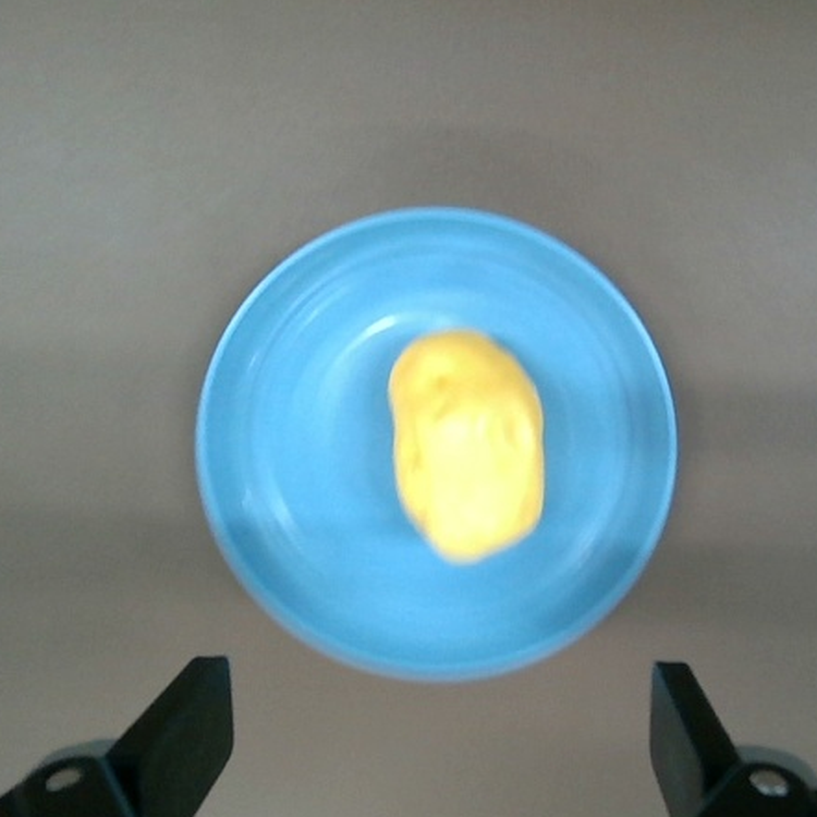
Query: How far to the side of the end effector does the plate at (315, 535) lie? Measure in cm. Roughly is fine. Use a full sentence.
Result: The left/right gap between the gripper fingers and the plate at (315, 535) measures 7 cm left.
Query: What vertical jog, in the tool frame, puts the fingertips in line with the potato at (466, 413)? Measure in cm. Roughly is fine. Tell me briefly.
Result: Move 5 cm up.
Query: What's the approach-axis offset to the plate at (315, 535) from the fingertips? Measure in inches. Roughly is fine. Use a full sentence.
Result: Depth-wise, along the approach, the plate at (315, 535) lies in front of the fingers by 6 in.
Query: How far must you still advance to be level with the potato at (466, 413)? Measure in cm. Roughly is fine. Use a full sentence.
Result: The axial distance from the jaws to the potato at (466, 413) is 11 cm.
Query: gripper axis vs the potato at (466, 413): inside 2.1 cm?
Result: No
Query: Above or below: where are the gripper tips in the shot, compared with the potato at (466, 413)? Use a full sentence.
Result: The gripper tips appear below the potato at (466, 413) in the shot.
